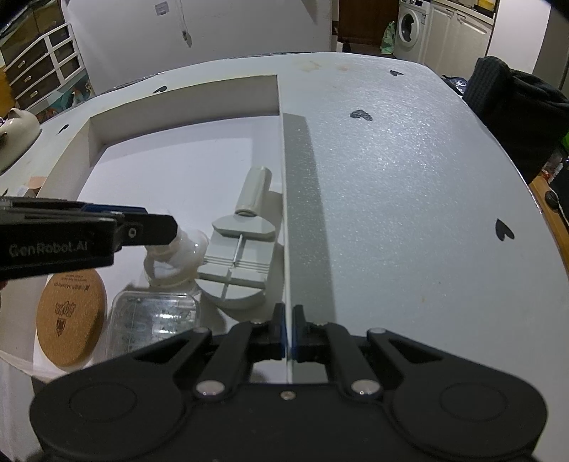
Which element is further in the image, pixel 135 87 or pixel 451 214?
pixel 135 87

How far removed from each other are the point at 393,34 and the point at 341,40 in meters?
0.606

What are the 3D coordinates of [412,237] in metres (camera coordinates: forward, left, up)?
(0.197, -0.097, 0.007)

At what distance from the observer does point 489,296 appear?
16.6cm

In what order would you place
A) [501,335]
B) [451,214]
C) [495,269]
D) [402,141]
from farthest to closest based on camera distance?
[402,141]
[451,214]
[495,269]
[501,335]

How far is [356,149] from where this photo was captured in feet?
0.828

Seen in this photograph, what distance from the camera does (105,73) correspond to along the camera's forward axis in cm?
80.1

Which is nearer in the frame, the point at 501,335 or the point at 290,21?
the point at 501,335

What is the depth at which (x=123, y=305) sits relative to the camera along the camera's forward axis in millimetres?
165

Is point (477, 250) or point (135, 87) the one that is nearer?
point (477, 250)

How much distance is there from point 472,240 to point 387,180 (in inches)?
3.78

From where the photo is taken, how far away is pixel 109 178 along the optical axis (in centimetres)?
25.1

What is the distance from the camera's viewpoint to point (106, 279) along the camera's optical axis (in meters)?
0.184

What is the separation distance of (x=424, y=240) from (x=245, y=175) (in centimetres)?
16.7

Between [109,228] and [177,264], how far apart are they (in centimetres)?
9.3

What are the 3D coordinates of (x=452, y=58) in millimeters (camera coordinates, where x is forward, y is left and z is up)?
(1336, -1219, 1423)

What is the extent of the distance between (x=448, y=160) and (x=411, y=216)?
4.28 inches

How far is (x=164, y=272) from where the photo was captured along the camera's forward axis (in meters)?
0.174

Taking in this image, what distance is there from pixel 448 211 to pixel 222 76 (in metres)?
0.391

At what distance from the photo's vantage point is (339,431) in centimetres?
4.2

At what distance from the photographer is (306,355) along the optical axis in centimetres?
8.6

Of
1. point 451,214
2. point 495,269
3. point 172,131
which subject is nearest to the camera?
point 495,269

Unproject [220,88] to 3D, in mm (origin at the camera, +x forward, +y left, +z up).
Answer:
(261, 82, 184)
